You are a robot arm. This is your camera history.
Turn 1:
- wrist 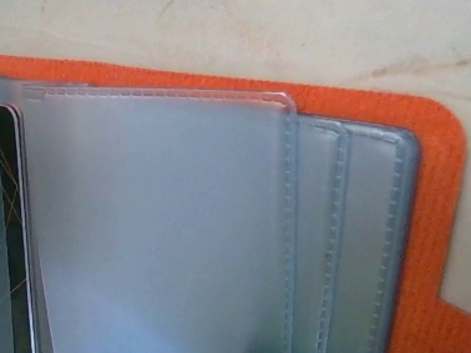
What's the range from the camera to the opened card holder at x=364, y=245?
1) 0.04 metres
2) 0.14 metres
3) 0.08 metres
3
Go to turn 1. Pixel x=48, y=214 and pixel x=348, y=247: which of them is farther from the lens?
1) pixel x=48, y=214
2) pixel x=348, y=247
1
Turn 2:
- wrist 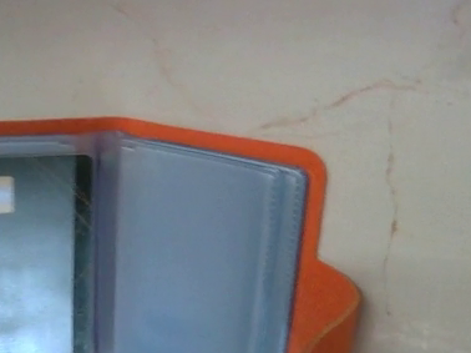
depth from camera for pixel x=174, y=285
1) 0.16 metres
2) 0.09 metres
1
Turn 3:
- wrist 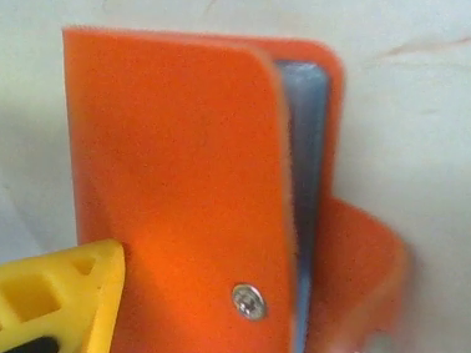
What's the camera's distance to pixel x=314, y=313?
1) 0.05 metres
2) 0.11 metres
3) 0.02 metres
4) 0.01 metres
2
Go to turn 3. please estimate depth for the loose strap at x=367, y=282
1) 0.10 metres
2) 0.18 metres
1
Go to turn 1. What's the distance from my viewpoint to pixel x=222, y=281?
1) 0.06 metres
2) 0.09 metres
2
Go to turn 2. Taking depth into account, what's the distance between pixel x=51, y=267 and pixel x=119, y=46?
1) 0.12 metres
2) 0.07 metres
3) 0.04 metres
2
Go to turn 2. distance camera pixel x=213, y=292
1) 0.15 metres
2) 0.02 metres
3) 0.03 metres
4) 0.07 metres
1
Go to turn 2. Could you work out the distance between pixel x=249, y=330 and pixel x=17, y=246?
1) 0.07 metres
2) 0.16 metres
1
